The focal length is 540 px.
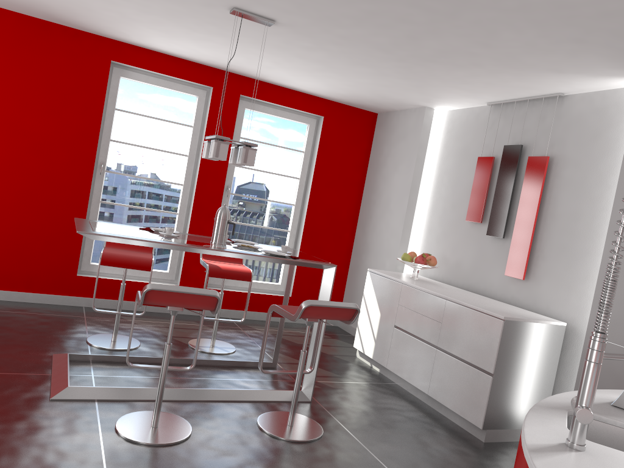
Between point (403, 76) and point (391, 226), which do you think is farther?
point (391, 226)

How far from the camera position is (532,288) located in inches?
169

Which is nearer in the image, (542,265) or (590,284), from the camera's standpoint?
(590,284)

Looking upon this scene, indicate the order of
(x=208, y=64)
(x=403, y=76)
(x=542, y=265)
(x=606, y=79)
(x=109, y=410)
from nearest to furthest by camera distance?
(x=109, y=410), (x=606, y=79), (x=542, y=265), (x=403, y=76), (x=208, y=64)

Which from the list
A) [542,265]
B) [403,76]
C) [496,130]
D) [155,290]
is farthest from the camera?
[496,130]

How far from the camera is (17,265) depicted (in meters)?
5.05

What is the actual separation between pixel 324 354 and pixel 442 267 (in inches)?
56.4

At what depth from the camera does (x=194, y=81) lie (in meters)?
5.51

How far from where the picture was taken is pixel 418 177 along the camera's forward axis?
565 centimetres

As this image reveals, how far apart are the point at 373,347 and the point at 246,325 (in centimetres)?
149

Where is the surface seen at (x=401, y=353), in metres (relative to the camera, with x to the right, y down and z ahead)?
(0.76, 1.02, 4.59)

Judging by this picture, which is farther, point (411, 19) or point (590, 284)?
point (590, 284)

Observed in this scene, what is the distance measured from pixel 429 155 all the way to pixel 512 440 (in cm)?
302

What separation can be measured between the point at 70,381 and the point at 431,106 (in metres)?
4.13

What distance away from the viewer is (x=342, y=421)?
3.60m

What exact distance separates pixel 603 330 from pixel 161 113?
4.96m

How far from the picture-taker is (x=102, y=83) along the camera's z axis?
16.9 ft

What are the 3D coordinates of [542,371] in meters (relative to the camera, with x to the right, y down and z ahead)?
(1.64, 0.98, 3.85)

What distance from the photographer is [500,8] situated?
2890mm

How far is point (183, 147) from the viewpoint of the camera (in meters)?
5.67

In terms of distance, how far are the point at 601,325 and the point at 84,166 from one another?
4.87 m

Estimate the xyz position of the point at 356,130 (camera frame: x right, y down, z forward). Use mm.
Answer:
(526, -1213, 6348)

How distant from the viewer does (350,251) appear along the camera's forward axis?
651 cm
